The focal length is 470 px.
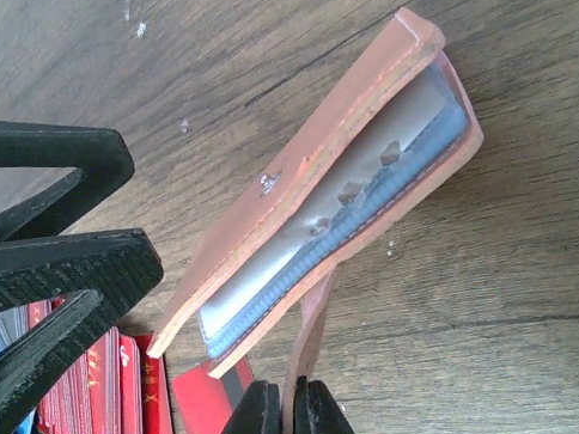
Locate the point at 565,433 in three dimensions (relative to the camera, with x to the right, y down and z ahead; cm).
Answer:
(7.4, 5.8, 12.3)

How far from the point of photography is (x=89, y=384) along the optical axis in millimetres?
253

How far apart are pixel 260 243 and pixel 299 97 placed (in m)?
0.09

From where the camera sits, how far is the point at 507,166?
135 millimetres

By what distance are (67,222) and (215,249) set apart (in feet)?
0.20

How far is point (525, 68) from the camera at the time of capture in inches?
5.24

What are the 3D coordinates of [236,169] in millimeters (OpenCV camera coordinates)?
(-23, -20, 201)

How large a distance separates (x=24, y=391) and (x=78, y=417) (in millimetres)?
181

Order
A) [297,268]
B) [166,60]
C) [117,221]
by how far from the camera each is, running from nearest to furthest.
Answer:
1. [297,268]
2. [166,60]
3. [117,221]

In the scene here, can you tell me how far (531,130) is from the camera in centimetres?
13.1

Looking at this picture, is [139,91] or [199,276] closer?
[199,276]

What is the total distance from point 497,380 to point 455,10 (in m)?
0.11

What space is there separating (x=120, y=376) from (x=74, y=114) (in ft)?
0.53

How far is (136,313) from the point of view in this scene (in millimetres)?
242

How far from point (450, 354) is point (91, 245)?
0.11 m

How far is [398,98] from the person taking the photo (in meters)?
0.10

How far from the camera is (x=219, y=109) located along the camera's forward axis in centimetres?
20.8

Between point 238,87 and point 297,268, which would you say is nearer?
point 297,268

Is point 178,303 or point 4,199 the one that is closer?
point 178,303

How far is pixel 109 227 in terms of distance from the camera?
26.1 centimetres

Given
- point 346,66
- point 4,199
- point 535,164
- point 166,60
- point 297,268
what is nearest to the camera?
point 297,268

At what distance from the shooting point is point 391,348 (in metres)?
0.15

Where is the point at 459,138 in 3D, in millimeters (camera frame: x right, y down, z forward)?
(34, -15, 93)
